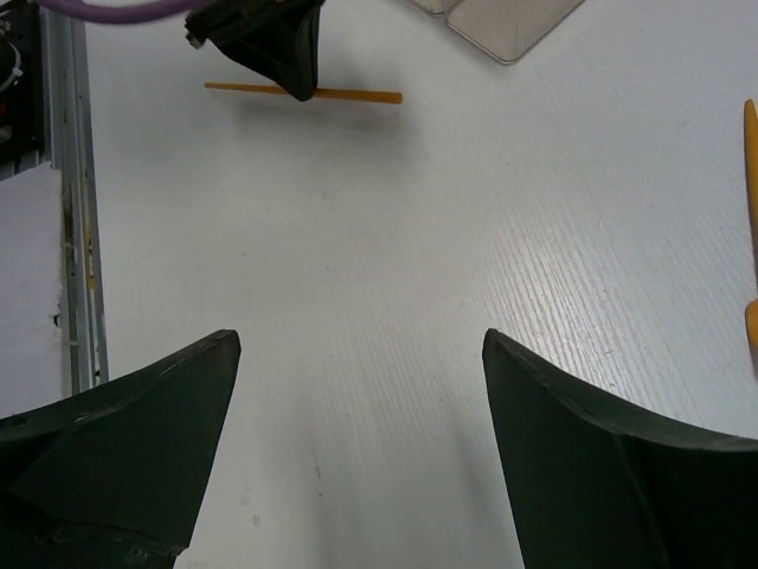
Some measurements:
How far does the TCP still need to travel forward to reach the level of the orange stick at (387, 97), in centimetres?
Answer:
around 26.9 centimetres
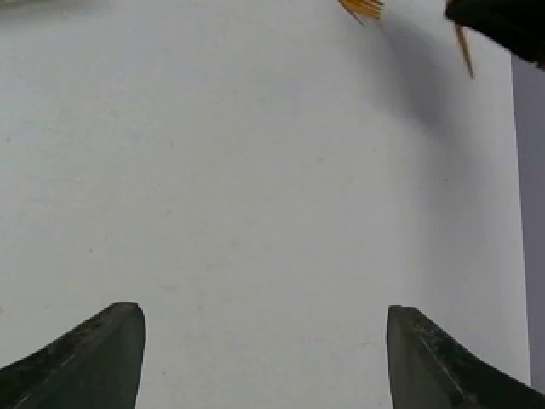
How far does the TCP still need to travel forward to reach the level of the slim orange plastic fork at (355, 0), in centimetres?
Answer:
around 41.3 centimetres
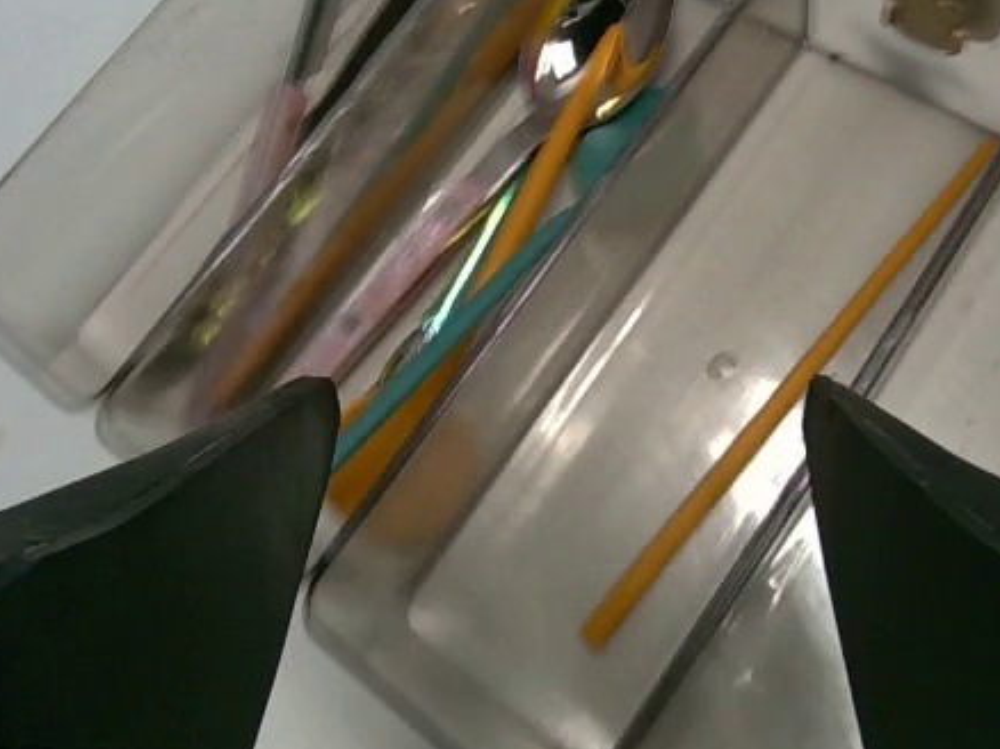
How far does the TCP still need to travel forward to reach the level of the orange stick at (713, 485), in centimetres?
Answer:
around 3.7 centimetres
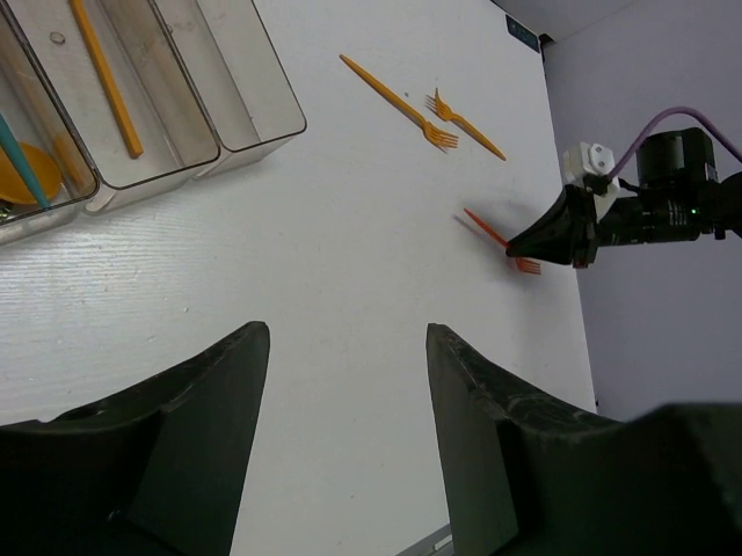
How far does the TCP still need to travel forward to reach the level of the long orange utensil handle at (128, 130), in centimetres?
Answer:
around 19.5 centimetres
